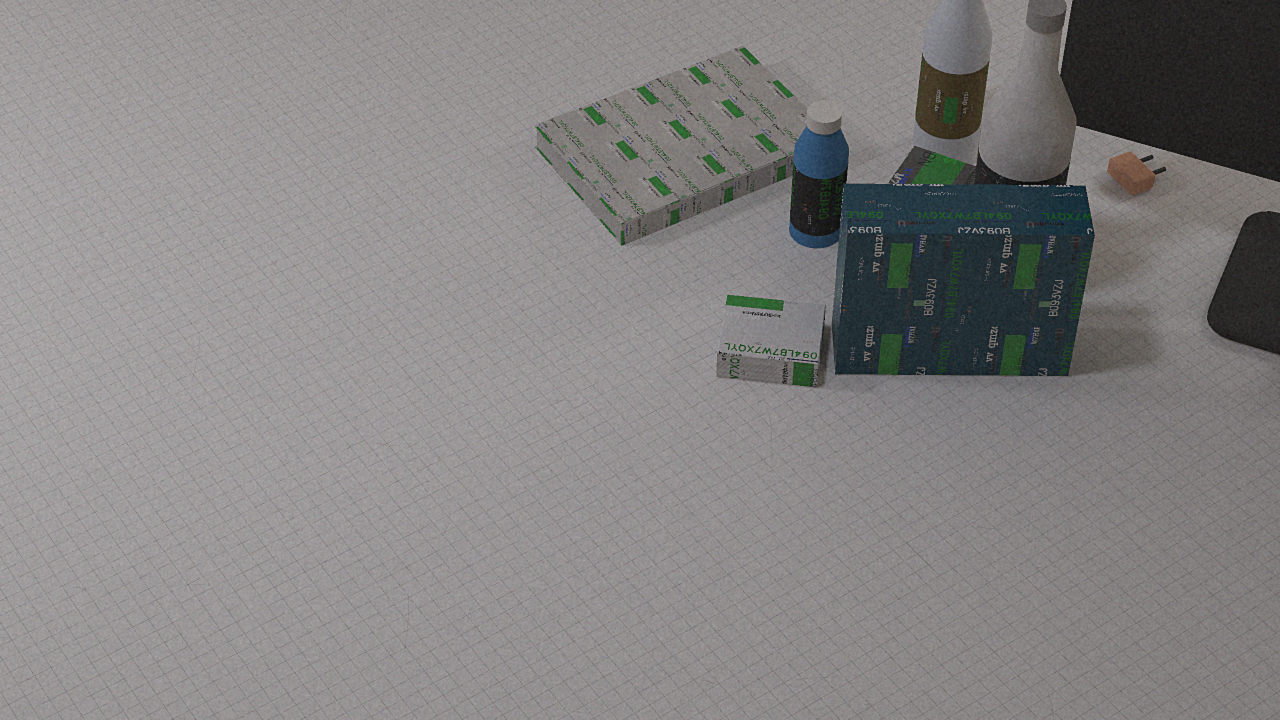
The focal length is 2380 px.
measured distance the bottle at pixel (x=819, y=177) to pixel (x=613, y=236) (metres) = 0.2
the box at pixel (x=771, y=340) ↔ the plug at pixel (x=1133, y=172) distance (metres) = 0.4
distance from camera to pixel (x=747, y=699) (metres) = 1.8
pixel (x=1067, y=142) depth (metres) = 1.9
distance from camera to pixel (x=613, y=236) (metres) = 2.1
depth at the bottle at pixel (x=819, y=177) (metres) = 2.1
